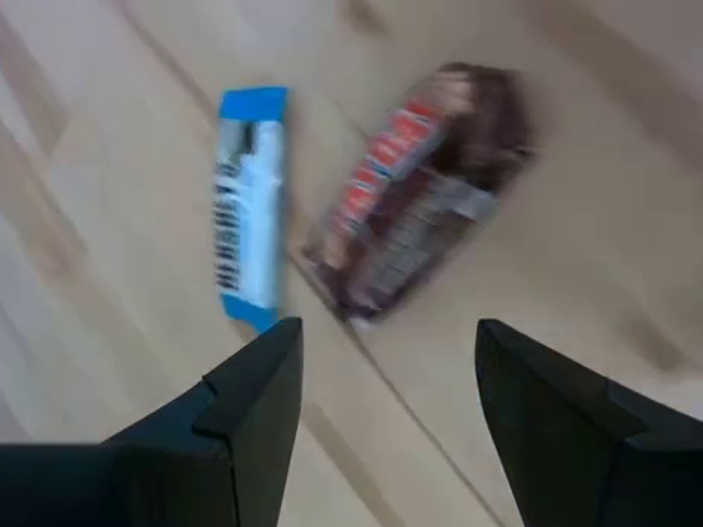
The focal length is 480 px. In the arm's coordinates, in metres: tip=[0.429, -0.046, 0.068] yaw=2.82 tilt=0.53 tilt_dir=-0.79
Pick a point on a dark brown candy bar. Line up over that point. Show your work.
Dark brown candy bar: pixel (449, 153)
Spot straight below the gripper: (473, 296)
Error right in the picture ≈ -0.004 m
Error up in the picture ≈ 0.047 m
Picture right, in the arm's axes = (cos(yaw), sin(yaw)) = (cos(2.82), sin(2.82)) = (-0.949, 0.316)
Picture up, in the arm's axes = (-sin(yaw), cos(yaw)) = (-0.316, -0.949)
Move = error right · picture right + error up · picture up = -0.004 · (-0.949, 0.316) + 0.047 · (-0.316, -0.949) = (-0.011, -0.046) m
New position = tip + move = (0.429, -0.046) + (-0.011, -0.046) = (0.418, -0.092) m
Length of the move = √((-0.011)² + (-0.046)²) = 0.047 m
Already lined up (within 0.02 m)? 0.047 ≥ 0.02, so no
